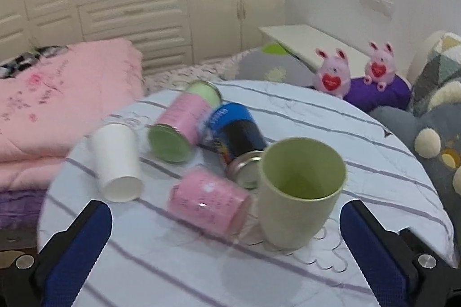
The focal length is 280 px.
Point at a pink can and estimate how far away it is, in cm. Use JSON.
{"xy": [207, 205], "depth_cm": 26.0}
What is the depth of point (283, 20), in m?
2.131
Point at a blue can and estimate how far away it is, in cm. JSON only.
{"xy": [237, 142], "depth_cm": 33.1}
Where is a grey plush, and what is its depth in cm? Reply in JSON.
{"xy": [454, 160], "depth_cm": 57.4}
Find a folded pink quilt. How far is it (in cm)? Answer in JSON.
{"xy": [28, 120], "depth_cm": 75.4}
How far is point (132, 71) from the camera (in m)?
1.213
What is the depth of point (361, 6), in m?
1.313
